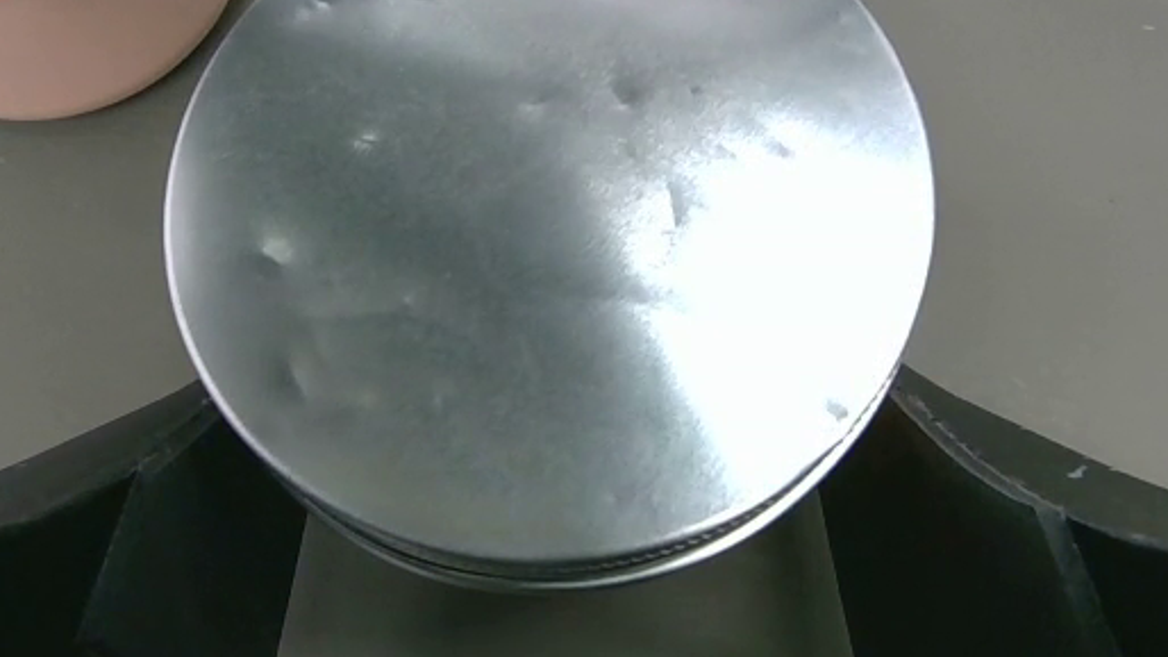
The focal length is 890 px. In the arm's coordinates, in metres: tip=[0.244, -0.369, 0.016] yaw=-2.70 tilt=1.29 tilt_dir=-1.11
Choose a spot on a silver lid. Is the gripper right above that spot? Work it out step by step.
Silver lid: at (551, 219)
Going straight down, the gripper lands at: (562, 345)
Error right in the picture ≈ 0.004 m
Error up in the picture ≈ -0.006 m (measured parallel to the ground, though from here the point appears above the landing spot)
Picture right, in the arm's axes = (cos(yaw), sin(yaw)) = (cos(-2.70), sin(-2.70)) = (-0.904, -0.427)
Picture up, in the arm's axes = (-sin(yaw), cos(yaw)) = (0.427, -0.904)
Move = error right × picture right + error up × picture up = 0.004 × (-0.904, -0.427) + (-0.006) × (0.427, -0.904) = (-0.006, 0.004) m
New position = tip + move = (0.244, -0.369) + (-0.006, 0.004) = (0.238, -0.365) m
Length of the move = √((-0.006)² + 0.004²) = 0.007 m
Lined up (within 0.02 m)? 0.007 < 0.02, so yes
